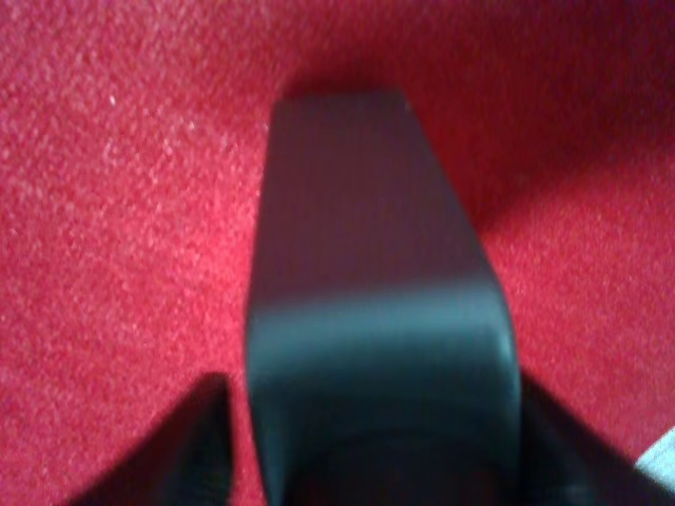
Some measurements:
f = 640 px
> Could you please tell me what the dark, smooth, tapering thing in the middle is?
I can't be sure what it is, but it looks like a dark, blocky part with a smooth surface, possibly part of the gripper.
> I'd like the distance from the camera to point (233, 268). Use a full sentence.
In this image, the depth of point (233, 268) is roughly 18.7 cm.
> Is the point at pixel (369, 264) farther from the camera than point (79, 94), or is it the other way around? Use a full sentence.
Depth comparison of the point at pixel (369, 264) and point (79, 94): the farther is point (79, 94).
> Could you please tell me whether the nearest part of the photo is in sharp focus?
No, it's blurry.
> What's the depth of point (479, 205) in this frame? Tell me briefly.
Point (479, 205) is at a depth of 18.0 cm.
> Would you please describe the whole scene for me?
A dark, blocky object reaches from the bottom edge into the middle of the view, over a speckled red surface. Blurry dark shapes sit on either side of it near the bottom. A small pale patch shows in the lower right corner, and a shadow falls across the upper right.
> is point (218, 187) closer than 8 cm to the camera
no
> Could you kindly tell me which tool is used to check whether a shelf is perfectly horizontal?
A spirit level.
